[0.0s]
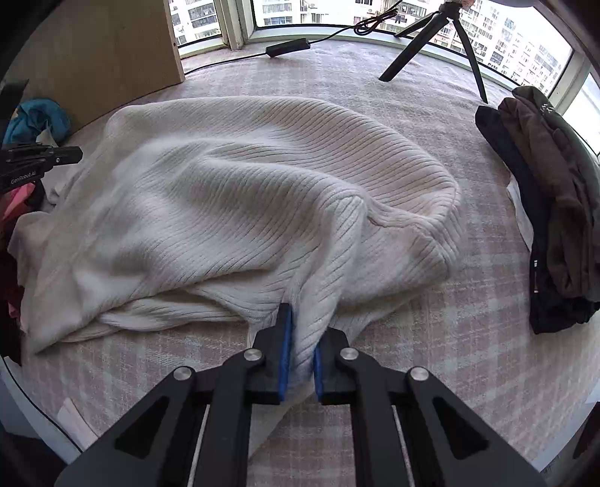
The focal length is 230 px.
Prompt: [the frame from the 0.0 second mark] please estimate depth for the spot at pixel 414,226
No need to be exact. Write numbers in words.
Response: Five inches.

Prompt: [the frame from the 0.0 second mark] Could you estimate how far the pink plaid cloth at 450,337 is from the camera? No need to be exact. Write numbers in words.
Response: Six inches.

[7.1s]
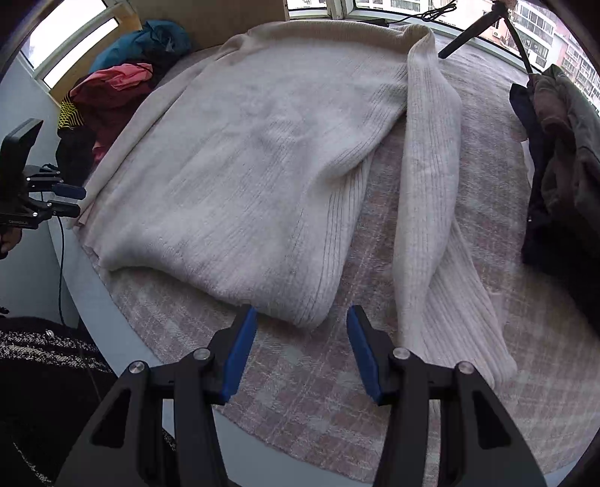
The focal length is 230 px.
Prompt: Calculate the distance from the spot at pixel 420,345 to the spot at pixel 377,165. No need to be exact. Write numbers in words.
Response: Five inches.

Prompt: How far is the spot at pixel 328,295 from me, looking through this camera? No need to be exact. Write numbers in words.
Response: Five inches.

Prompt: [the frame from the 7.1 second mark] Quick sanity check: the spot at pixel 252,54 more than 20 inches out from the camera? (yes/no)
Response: No.

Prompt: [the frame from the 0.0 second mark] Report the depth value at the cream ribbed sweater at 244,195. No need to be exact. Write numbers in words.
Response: Five inches.

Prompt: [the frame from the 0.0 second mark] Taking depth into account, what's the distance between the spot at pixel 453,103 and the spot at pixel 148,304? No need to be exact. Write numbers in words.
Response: Eighteen inches.

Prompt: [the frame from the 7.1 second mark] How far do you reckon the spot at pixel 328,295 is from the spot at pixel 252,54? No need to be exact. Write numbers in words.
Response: Sixteen inches.

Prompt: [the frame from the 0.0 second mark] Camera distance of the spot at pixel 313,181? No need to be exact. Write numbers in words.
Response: Five inches.

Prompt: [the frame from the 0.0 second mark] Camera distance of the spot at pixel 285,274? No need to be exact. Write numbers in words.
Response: Five inches.

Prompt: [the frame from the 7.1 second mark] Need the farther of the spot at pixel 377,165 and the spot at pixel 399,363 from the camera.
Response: The spot at pixel 377,165.

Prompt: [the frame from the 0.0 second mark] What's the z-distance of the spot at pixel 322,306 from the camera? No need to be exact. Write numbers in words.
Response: Four inches.

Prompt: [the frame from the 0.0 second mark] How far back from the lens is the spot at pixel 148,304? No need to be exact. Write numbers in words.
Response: Five inches.

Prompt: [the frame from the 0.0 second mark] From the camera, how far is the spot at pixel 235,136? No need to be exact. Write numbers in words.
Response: Seven inches.

